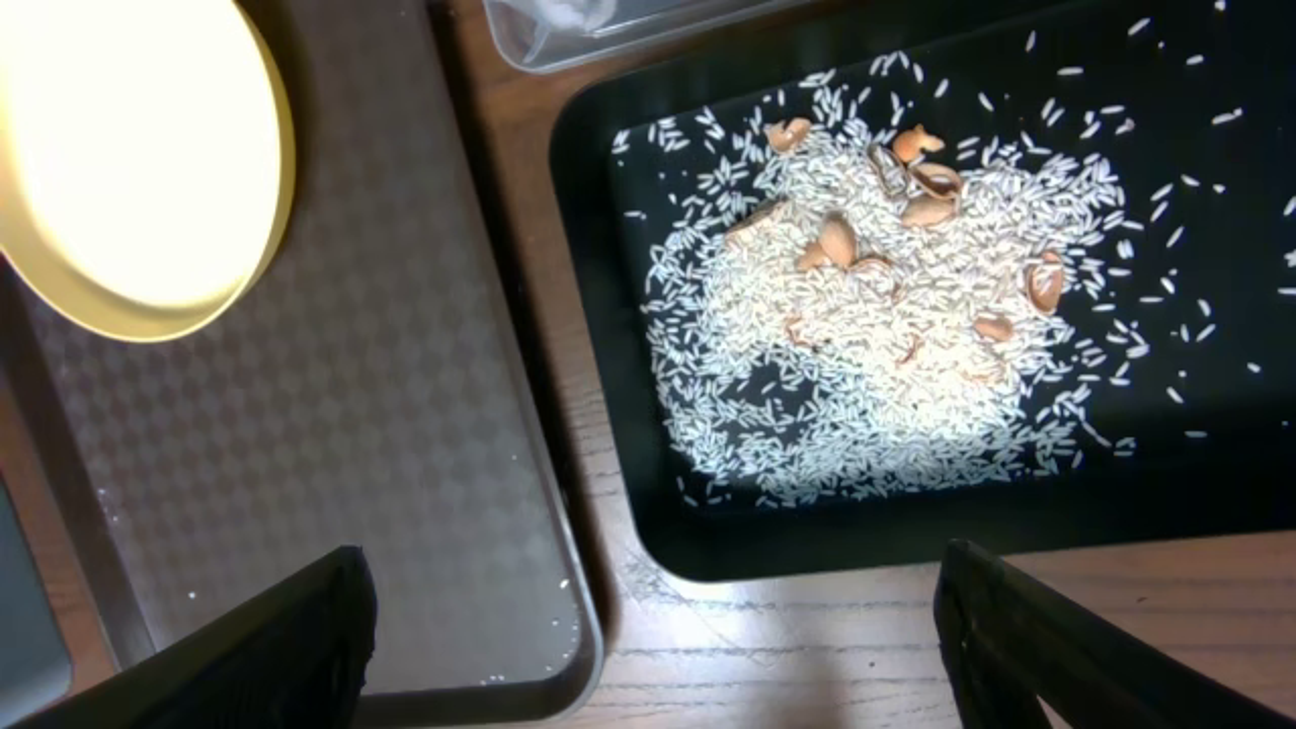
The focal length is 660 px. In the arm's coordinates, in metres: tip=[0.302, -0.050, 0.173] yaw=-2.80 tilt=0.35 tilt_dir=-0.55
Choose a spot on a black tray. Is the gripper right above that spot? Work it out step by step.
Black tray: at (1199, 487)
Where the gripper would land: (743, 378)
Gap right in the image ≈ 0.161 m
Gap up in the image ≈ -0.030 m
Image right, in the arm's axes = (cos(yaw), sin(yaw)) = (cos(-2.80), sin(-2.80)) = (-0.942, -0.335)
Image up, in the arm's axes = (-sin(yaw), cos(yaw)) = (0.335, -0.942)
Move = gap right * image right + gap up * image up = 0.161 * (-0.942, -0.335) + (-0.030) * (0.335, -0.942) = (-0.162, -0.026) m
New position = tip + move = (0.302, -0.050) + (-0.162, -0.026) = (0.140, -0.076) m
Distance to move = sqrt((-0.162)^2 + (-0.026)^2) = 0.164 m
Lined up (within 0.02 m)? 0.164 >= 0.02, so no
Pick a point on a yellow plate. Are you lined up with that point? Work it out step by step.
Yellow plate: at (146, 120)
Where the gripper would land: (743, 378)
Gap right in the image ≈ -0.287 m
Gap up in the image ≈ 0.113 m
Image right, in the arm's axes = (cos(yaw), sin(yaw)) = (cos(-2.80), sin(-2.80)) = (-0.942, -0.335)
Image up, in the arm's axes = (-sin(yaw), cos(yaw)) = (0.335, -0.942)
Move = gap right * image right + gap up * image up = -0.287 * (-0.942, -0.335) + 0.113 * (0.335, -0.942) = (0.308, -0.010) m
New position = tip + move = (0.302, -0.050) + (0.308, -0.010) = (0.610, -0.060) m
Distance to move = sqrt(0.308^2 + (-0.010)^2) = 0.308 m
Lined up (within 0.02 m)? 0.308 >= 0.02, so no
